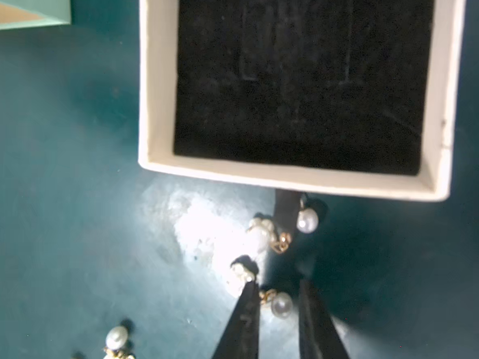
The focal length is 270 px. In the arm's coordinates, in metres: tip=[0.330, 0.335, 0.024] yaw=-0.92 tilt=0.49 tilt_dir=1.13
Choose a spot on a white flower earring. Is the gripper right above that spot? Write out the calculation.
White flower earring: pixel (117, 358)
Where the gripper would land: (276, 283)
Gap right in the picture ≈ -0.072 m
Gap up in the picture ≈ -0.040 m
Picture right, in the arm's axes = (cos(yaw), sin(yaw)) = (cos(-0.92), sin(-0.92)) = (0.606, -0.796)
Picture up, in the arm's axes = (-sin(yaw), cos(yaw)) = (0.796, 0.606)
Move = gap right × picture right + gap up × picture up = -0.072 × (0.606, -0.796) + (-0.040) × (0.796, 0.606) = (-0.075, 0.033) m
Goal = tip + move = (0.330, 0.335) + (-0.075, 0.033) = (0.255, 0.368) m
Distance to move = √((-0.075)² + 0.033²) = 0.082 m
Lined up (within 0.02 m)? 0.082 ≥ 0.02, so no
